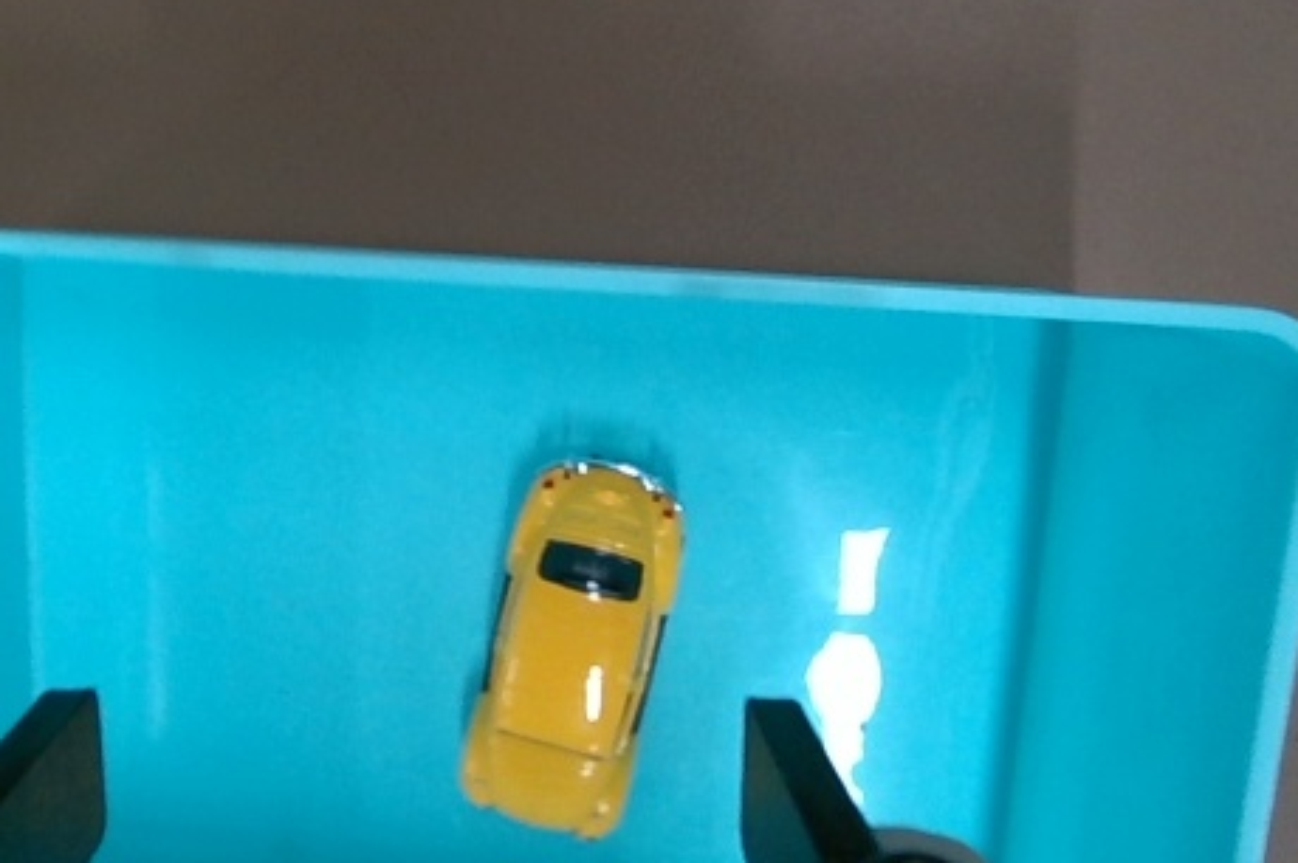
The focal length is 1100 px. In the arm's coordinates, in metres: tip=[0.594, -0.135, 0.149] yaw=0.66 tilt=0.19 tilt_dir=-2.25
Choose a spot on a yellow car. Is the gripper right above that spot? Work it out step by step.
Yellow car: at (599, 531)
Going straight down, the gripper lands at: (553, 462)
Gap right in the image ≈ 0.014 m
Gap up in the image ≈ -0.013 m
Image right, in the arm's axes = (cos(yaw), sin(yaw)) = (cos(0.66), sin(0.66)) = (0.790, 0.613)
Image up, in the arm's axes = (-sin(yaw), cos(yaw)) = (-0.613, 0.790)
Move = gap right · image right + gap up · image up = 0.014 · (0.790, 0.613) + (-0.013) · (-0.613, 0.790) = (0.019, -0.002) m
Goal = tip + move = (0.594, -0.135) + (0.019, -0.002) = (0.613, -0.137) m
Length of the move = √(0.019² + (-0.002)²) = 0.019 m
Lined up (within 0.02 m)? 0.019 < 0.02, so yes
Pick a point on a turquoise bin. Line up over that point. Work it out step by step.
Turquoise bin: at (193, 478)
Going straight down, the gripper lands at: (553, 462)
Gap right in the image ≈ -0.112 m
Gap up in the image ≈ -0.012 m
Image right, in the arm's axes = (cos(yaw), sin(yaw)) = (cos(0.66), sin(0.66)) = (0.790, 0.613)
Image up, in the arm's axes = (-sin(yaw), cos(yaw)) = (-0.613, 0.790)
Move = gap right · image right + gap up · image up = -0.112 · (0.790, 0.613) + (-0.012) · (-0.613, 0.790) = (-0.081, -0.078) m
Goal = tip + move = (0.594, -0.135) + (-0.081, -0.078) = (0.513, -0.213) m
Length of the move = √((-0.081)² + (-0.078)²) = 0.112 m
Lined up to begin with (within 0.02 m)? 0.112 ≥ 0.02, so no
